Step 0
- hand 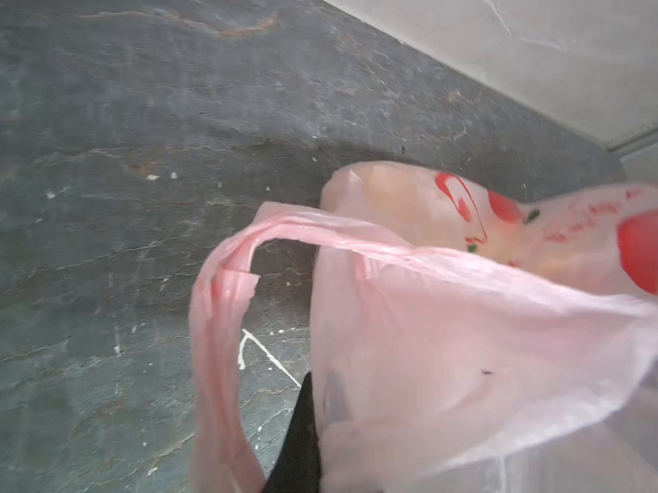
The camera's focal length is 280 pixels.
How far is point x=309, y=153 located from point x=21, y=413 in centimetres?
25.3 centimetres
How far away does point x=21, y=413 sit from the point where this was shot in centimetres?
14.7 centimetres
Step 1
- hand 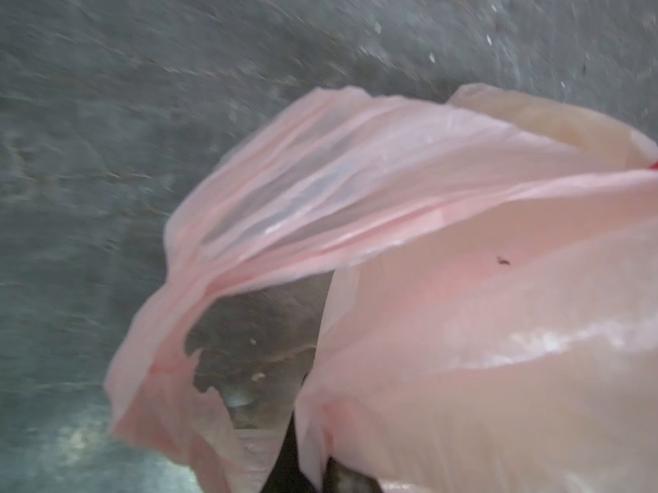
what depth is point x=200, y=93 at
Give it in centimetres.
11.5 centimetres
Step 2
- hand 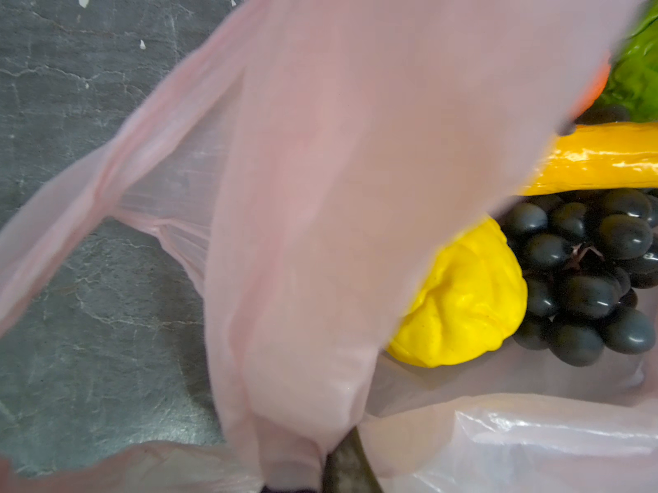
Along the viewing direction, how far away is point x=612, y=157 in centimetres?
12.2 centimetres
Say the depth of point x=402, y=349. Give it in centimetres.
10.8 centimetres
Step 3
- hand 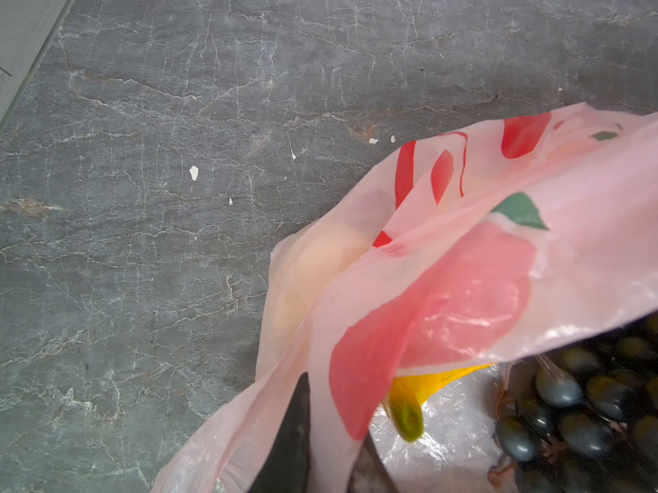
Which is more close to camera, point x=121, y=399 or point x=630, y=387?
Point x=630, y=387
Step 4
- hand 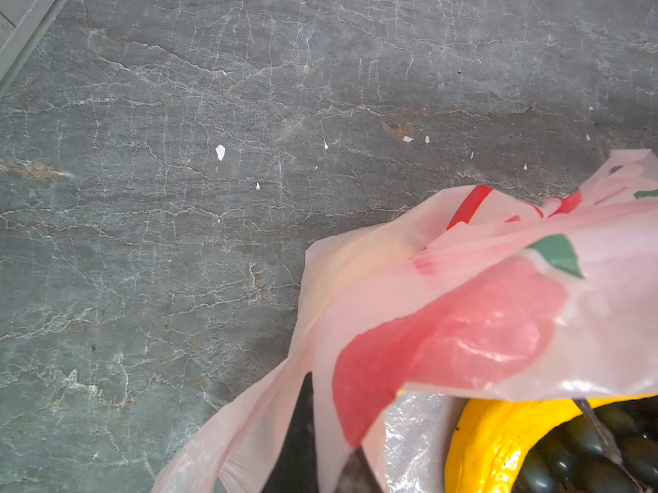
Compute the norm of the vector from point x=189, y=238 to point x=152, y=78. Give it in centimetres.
11.2 centimetres
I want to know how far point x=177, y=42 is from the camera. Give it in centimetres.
19.1 centimetres
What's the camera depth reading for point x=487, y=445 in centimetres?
13.7 centimetres
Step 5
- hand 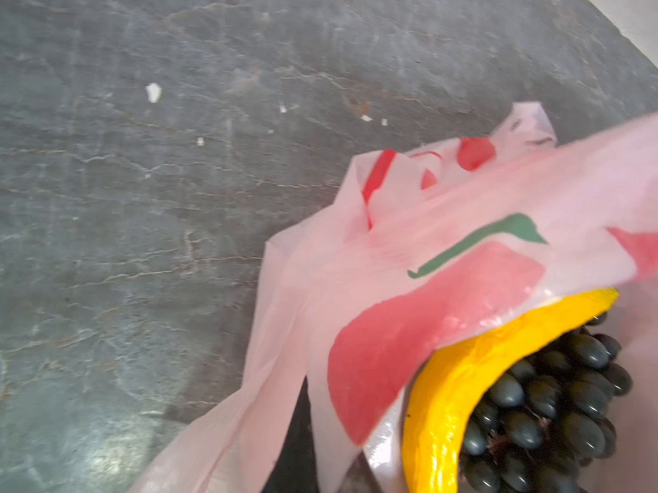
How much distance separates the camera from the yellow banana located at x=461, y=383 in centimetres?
15.9 centimetres
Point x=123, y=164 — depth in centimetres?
13.9 centimetres
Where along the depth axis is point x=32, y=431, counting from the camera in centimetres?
11.9 centimetres
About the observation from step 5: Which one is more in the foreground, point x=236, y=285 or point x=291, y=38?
Point x=236, y=285
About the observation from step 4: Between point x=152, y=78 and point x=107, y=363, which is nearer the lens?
Point x=107, y=363
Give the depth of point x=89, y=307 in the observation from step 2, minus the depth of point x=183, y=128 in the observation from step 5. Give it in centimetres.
-3.2 centimetres
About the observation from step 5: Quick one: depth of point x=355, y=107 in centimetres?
18.7 centimetres
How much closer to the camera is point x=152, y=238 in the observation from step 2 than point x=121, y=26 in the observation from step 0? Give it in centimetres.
9.3 centimetres
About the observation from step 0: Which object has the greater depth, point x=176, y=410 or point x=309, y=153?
Point x=309, y=153
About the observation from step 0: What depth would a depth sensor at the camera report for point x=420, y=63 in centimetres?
38.5 centimetres
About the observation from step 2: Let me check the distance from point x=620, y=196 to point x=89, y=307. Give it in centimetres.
23.8 centimetres
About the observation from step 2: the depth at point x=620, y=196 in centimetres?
12.5 centimetres
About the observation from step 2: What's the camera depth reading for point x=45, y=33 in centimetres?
12.3 centimetres
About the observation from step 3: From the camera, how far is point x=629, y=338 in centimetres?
14.2 centimetres
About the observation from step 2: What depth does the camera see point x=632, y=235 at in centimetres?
11.8 centimetres
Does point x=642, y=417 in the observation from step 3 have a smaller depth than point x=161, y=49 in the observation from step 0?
Yes
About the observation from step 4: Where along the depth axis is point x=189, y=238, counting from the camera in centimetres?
17.1 centimetres
